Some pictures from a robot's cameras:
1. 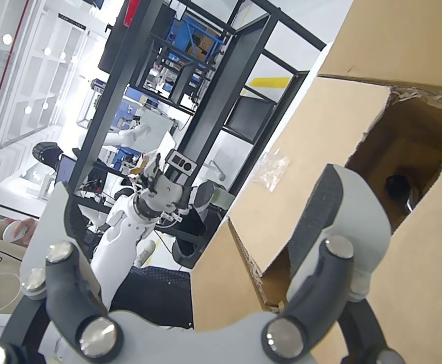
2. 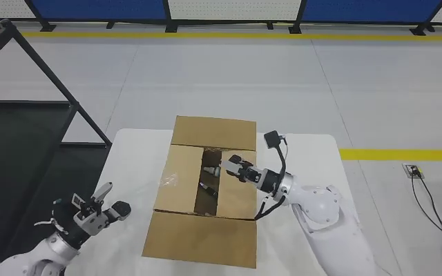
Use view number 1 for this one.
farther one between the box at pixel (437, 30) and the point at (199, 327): the point at (199, 327)
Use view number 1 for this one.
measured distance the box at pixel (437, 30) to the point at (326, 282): 9.0 inches
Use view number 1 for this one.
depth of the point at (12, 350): 2.5 inches
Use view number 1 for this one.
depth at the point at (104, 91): 26.0 inches
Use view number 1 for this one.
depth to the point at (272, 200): 12.3 inches
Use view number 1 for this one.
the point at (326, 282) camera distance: 2.8 inches
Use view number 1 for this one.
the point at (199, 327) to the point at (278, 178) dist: 8.5 inches
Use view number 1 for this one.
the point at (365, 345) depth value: 3.0 inches
